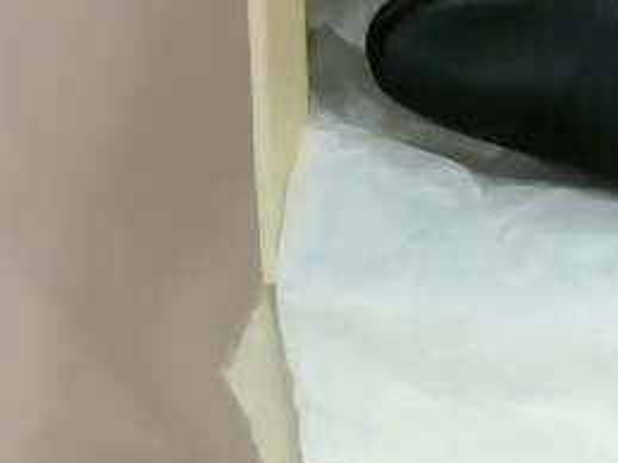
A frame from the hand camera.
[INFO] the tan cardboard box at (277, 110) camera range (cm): 26
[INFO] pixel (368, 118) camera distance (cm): 30
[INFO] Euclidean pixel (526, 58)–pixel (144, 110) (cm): 19
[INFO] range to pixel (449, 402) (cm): 32
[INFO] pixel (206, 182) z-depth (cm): 40
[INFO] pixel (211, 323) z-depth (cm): 42
